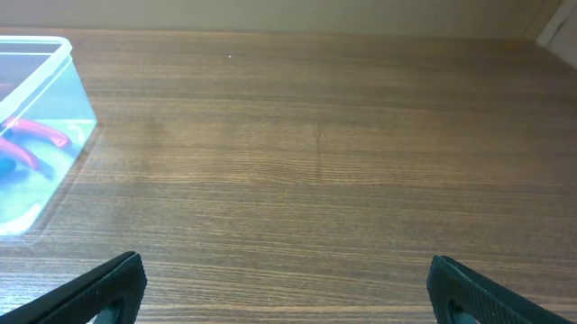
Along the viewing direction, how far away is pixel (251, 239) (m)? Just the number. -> 0.252
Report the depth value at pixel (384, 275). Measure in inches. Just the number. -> 9.2
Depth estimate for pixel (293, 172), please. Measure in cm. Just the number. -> 31.0
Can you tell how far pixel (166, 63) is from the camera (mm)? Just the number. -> 466
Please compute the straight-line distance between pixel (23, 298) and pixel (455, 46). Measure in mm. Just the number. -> 701
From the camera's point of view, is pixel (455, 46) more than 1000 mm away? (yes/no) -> no
